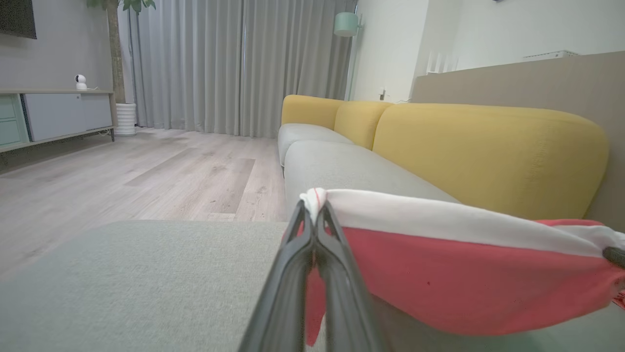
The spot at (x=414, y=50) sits 183.1 cm from the camera.
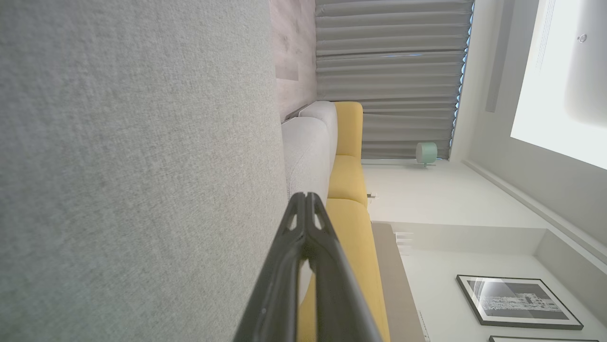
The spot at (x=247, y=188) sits 24.5 cm from the camera.
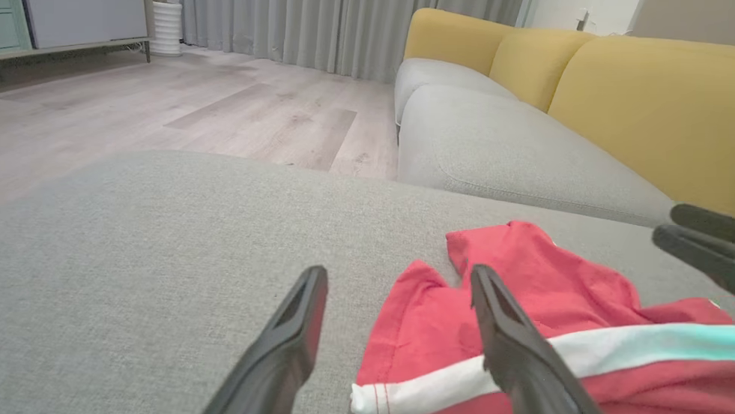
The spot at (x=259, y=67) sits 327.0 cm from the camera.
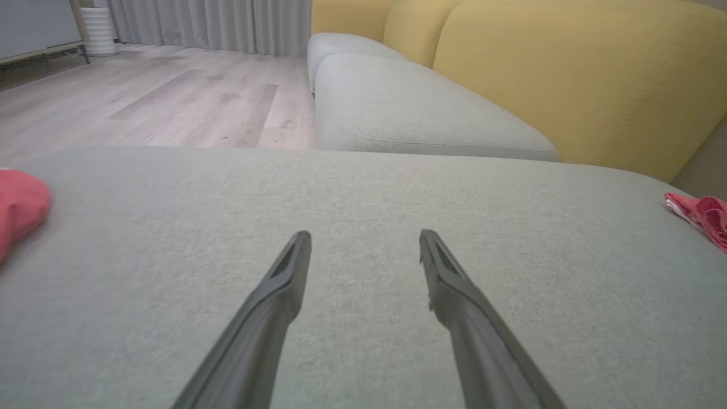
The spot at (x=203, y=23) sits 292.3 cm from the camera.
